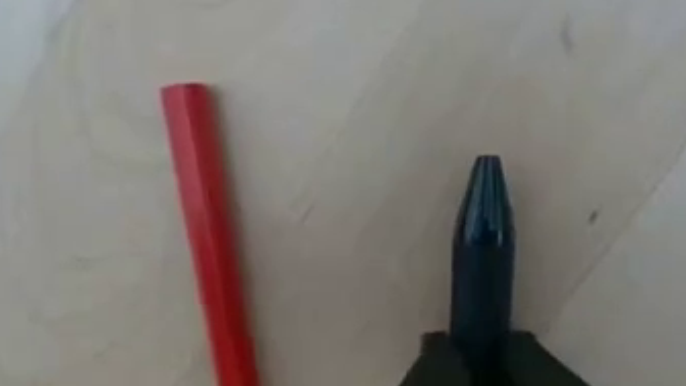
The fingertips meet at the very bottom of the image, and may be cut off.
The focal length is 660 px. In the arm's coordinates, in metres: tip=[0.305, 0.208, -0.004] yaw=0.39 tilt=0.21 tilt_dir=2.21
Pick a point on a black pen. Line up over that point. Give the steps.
Black pen: pixel (478, 248)
Going straight down, the gripper lands at: (484, 361)
Offset right in the picture ≈ -0.001 m
Offset up in the picture ≈ 0.021 m
Picture right, in the arm's axes = (cos(yaw), sin(yaw)) = (cos(0.39), sin(0.39)) = (0.925, 0.380)
Picture up, in the arm's axes = (-sin(yaw), cos(yaw)) = (-0.380, 0.925)
Move = offset right * picture right + offset up * picture up = -0.001 * (0.925, 0.380) + 0.021 * (-0.380, 0.925) = (-0.009, 0.019) m
New position = tip + move = (0.305, 0.208) + (-0.009, 0.019) = (0.296, 0.227) m
Length of the move = sqrt((-0.009)^2 + 0.019^2) = 0.021 m
Lined up before the move (within 0.02 m)? 0.021 >= 0.02, so no
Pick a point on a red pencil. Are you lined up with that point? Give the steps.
Red pencil: pixel (219, 288)
Going straight down, the gripper lands at: (484, 361)
Offset right in the picture ≈ -0.043 m
Offset up in the picture ≈ 0.013 m
Picture right, in the arm's axes = (cos(yaw), sin(yaw)) = (cos(0.39), sin(0.39)) = (0.925, 0.380)
Picture up, in the arm's axes = (-sin(yaw), cos(yaw)) = (-0.380, 0.925)
Move = offset right * picture right + offset up * picture up = -0.043 * (0.925, 0.380) + 0.013 * (-0.380, 0.925) = (-0.045, -0.004) m
New position = tip + move = (0.305, 0.208) + (-0.045, -0.004) = (0.260, 0.204) m
Length of the move = sqrt((-0.045)^2 + (-0.004)^2) = 0.045 m
Lined up (within 0.02 m)? 0.045 >= 0.02, so no
